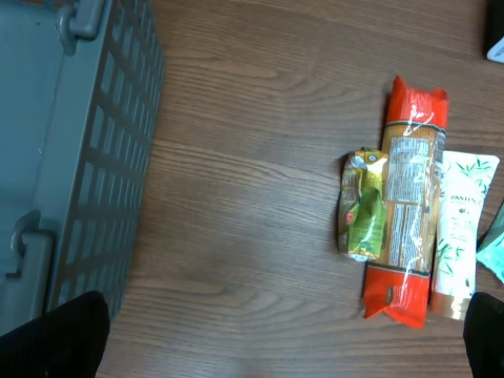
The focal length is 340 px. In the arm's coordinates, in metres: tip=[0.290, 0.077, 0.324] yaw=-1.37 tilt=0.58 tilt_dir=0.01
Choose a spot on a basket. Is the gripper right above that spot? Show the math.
Basket: pixel (62, 183)
Going straight down, the gripper lands at: (247, 246)
Error right in the image ~ -0.100 m
Error up in the image ~ 0.044 m
Image right, in the arm's axes = (cos(yaw), sin(yaw)) = (cos(-1.37), sin(-1.37)) = (0.199, -0.980)
Image up, in the arm's axes = (-sin(yaw), cos(yaw)) = (0.980, 0.199)
Move = error right * image right + error up * image up = -0.100 * (0.199, -0.980) + 0.044 * (0.980, 0.199) = (0.023, 0.107) m
New position = tip + move = (0.290, 0.077) + (0.023, 0.107) = (0.313, 0.184) m
Distance to move = sqrt(0.023**2 + 0.107**2) = 0.109 m
Lined up (within 0.02 m)? 0.109 >= 0.02, so no
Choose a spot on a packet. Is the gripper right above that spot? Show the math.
Packet: pixel (362, 214)
Going straight down, the gripper lands at: (247, 246)
Error right in the image ~ 0.128 m
Error up in the image ~ 0.039 m
Image right, in the arm's axes = (cos(yaw), sin(yaw)) = (cos(-1.37), sin(-1.37)) = (0.199, -0.980)
Image up, in the arm's axes = (-sin(yaw), cos(yaw)) = (0.980, 0.199)
Move = error right * image right + error up * image up = 0.128 * (0.199, -0.980) + 0.039 * (0.980, 0.199) = (0.064, -0.118) m
New position = tip + move = (0.290, 0.077) + (0.064, -0.118) = (0.354, -0.041) m
Distance to move = sqrt(0.064**2 + (-0.118)**2) = 0.134 m
Lined up (within 0.02 m)? 0.134 >= 0.02, so no
